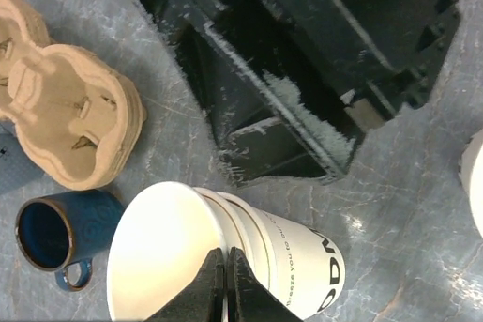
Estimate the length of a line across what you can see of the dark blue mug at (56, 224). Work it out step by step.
Physical span: about 7.5 cm
Endpoints: (23, 205), (101, 250)
Span in pixels = sqrt((101 - 23)^2 + (250 - 205)^2) = 90 px
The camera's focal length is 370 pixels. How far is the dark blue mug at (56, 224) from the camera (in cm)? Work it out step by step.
Depth = focal length * physical span / span in pixels = 370 * 7.5 / 90 = 30.8 cm
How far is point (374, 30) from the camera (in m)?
0.076
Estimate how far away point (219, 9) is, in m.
0.081
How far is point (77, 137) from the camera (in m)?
0.343
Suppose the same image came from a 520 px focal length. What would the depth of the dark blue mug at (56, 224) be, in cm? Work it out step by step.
Depth = focal length * physical span / span in pixels = 520 * 7.5 / 90 = 43.3 cm
